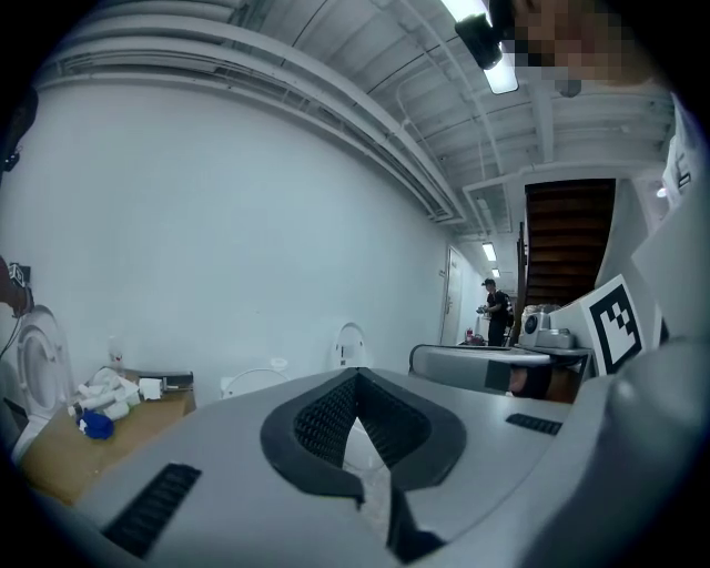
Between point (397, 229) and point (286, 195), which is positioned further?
point (397, 229)

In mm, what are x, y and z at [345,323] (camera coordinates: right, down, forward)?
(-78, 315, 1350)

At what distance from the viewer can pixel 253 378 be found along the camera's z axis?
2.147 feet

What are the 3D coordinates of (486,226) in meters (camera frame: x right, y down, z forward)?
(2.305, -1.024, 2.422)

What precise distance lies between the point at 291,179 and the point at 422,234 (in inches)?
70.81

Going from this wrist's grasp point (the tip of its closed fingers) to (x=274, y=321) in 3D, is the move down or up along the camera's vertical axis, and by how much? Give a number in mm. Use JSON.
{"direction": "down", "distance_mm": 177}

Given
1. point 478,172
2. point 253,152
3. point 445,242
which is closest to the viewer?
point 253,152

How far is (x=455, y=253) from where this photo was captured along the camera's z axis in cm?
302.5

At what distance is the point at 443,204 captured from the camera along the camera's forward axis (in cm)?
198.5

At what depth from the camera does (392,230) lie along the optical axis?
1753mm

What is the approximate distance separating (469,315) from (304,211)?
14.427 feet

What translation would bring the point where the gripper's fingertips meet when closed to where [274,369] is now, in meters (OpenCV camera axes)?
(-0.410, 0.372, 0.630)

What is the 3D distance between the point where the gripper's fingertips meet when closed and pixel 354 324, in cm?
126.8

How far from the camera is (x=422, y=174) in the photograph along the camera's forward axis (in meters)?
1.57

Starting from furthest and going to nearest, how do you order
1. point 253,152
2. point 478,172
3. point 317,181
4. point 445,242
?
point 445,242 > point 478,172 > point 317,181 > point 253,152

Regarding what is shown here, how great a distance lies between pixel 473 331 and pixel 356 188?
4654mm

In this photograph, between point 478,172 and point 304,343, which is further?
point 478,172

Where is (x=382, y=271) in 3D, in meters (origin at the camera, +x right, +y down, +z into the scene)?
(0.267, -0.136, 1.640)

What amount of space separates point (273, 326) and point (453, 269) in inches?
123.06

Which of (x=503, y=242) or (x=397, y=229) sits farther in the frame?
(x=503, y=242)

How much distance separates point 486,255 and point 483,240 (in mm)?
820

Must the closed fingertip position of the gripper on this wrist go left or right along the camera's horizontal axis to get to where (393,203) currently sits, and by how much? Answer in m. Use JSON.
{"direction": "right", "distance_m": 0.428}

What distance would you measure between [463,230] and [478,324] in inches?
115.03

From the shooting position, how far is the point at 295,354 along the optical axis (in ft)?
3.53

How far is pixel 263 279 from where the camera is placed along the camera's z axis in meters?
0.95

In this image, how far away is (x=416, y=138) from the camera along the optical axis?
1332mm

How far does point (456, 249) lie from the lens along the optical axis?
121.15 inches
